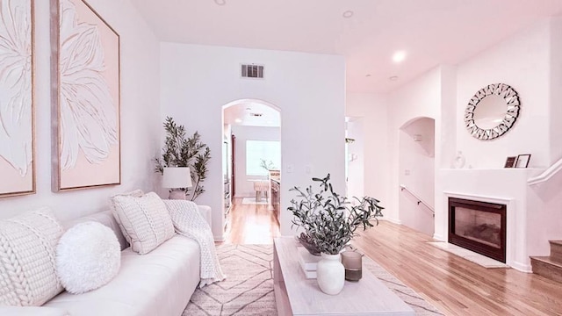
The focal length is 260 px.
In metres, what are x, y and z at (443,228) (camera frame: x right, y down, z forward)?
(2.57, 1.12, 4.16)

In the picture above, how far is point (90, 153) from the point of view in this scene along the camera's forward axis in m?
2.01

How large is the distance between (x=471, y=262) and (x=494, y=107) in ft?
6.90

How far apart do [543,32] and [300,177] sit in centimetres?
337

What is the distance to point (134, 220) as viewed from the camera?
1.86m

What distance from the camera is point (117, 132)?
240 cm

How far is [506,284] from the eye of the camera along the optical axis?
101 inches

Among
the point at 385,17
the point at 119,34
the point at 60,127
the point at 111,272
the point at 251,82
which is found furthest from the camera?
the point at 251,82

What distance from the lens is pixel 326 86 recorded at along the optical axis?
4066 mm

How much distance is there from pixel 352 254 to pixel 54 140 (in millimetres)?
1995

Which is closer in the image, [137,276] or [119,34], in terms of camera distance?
[137,276]

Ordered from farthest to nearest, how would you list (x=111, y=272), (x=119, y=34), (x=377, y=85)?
(x=377, y=85) > (x=119, y=34) > (x=111, y=272)

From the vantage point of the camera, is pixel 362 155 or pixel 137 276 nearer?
pixel 137 276

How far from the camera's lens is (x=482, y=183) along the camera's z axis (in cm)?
346

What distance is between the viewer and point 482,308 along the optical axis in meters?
2.12

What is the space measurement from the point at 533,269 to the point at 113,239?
4.04 meters

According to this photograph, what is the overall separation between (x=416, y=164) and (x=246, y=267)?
417 centimetres

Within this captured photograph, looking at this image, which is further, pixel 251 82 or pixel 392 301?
pixel 251 82

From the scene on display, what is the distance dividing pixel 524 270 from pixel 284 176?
3.01 metres

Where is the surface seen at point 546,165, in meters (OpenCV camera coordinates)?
(2.99, 0.08, 2.97)

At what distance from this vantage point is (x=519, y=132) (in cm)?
329

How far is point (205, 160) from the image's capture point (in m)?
3.58

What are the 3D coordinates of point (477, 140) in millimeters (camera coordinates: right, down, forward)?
(2902, -253, 3896)
